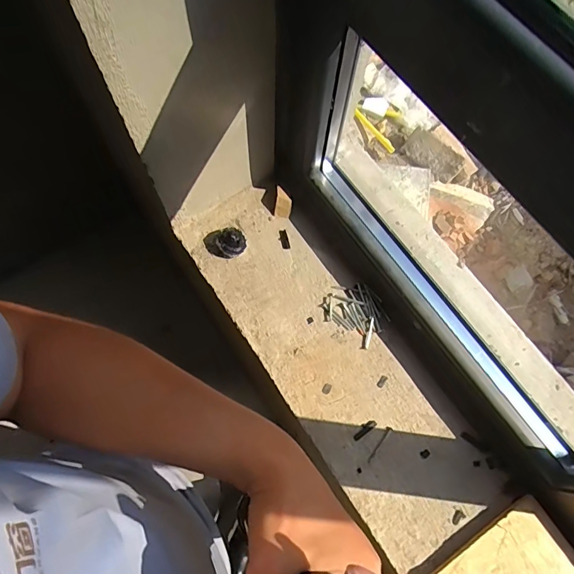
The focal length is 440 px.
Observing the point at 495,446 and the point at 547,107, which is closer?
the point at 547,107

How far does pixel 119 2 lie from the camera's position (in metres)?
0.40

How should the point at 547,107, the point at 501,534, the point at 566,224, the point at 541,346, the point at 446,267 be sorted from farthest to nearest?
the point at 541,346 > the point at 446,267 > the point at 501,534 > the point at 566,224 > the point at 547,107

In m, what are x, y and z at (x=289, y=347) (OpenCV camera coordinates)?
(0.004, 0.095, 0.688)

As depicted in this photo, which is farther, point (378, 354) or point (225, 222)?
point (225, 222)

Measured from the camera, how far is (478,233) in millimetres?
1707

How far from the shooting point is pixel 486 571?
57.6cm

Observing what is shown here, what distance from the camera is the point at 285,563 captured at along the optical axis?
10.68 inches

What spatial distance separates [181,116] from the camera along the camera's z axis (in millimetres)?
543

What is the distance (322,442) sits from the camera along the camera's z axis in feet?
2.11

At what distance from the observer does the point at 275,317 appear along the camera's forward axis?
703mm

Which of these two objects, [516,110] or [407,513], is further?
[407,513]

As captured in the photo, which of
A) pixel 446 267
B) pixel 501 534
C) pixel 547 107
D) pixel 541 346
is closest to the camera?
pixel 547 107

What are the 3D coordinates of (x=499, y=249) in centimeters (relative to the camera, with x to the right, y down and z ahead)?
(83.8, -14.8, 173.1)

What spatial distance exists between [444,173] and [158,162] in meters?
1.38

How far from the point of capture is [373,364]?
683mm

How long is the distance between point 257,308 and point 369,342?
187 millimetres

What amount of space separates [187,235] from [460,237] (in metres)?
1.25

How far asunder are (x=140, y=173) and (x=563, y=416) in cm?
70.7

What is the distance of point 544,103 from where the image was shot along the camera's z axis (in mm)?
316

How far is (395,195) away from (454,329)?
26.5 cm

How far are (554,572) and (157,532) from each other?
557mm

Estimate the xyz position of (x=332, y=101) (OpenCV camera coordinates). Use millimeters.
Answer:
(60, -247, 584)
